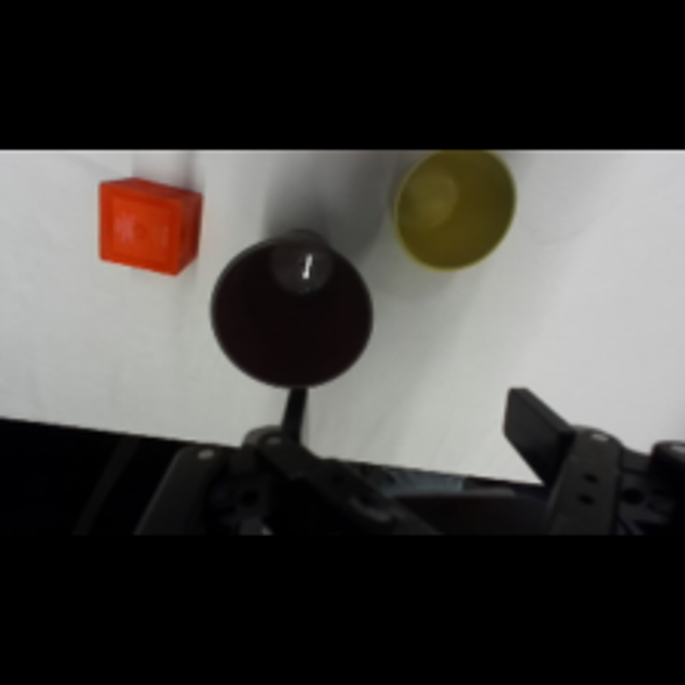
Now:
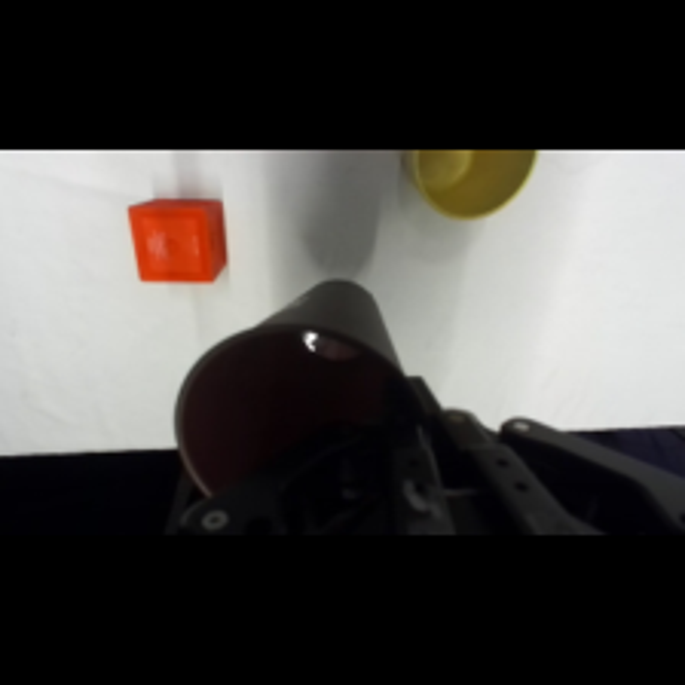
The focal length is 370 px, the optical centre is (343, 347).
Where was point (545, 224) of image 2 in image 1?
[511, 282]
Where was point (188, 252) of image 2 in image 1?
[155, 240]
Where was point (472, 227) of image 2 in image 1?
[443, 271]
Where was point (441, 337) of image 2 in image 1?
[397, 369]
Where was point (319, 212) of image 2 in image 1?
[299, 226]
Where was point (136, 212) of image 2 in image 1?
[107, 189]
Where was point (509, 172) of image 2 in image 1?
[483, 229]
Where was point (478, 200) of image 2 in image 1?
[450, 249]
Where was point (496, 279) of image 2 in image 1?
[458, 324]
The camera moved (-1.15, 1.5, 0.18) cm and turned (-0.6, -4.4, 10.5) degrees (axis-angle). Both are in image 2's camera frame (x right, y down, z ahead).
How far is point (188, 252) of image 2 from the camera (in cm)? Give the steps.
Same point in image 1: (155, 240)
Lens distortion: small
Corrected for the turn = (155, 240) rotated by (0.6, 4.4, -10.5) degrees = (173, 272)
Parallax in y = 272 - 252 = 20 px
Pixels from centre = 272 - 347 = -75 px
Depth = (focal length · move down - pixels from centre · move ahead) / parallax = (370 · 1.5 - (-75) · 0.18) / 20 = (555 - (-13.5)) / 20 = 568.5 / 20 = 28.4 cm
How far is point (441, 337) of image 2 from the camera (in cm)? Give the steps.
Same point in image 1: (397, 369)
Lens distortion: small
Corrected for the turn = (397, 369) rotated by (0.6, 4.4, -10.5) degrees = (429, 352)
Parallax in y = 352 - 337 = 15 px
Pixels from centre = 352 - 347 = 5 px
Depth = (focal length · move down - pixels from centre · move ahead) / parallax = (370 · 1.5 - 5 · 0.18) / 15 = (555 - 0.9) / 15 = 554.1 / 15 = 36.9 cm
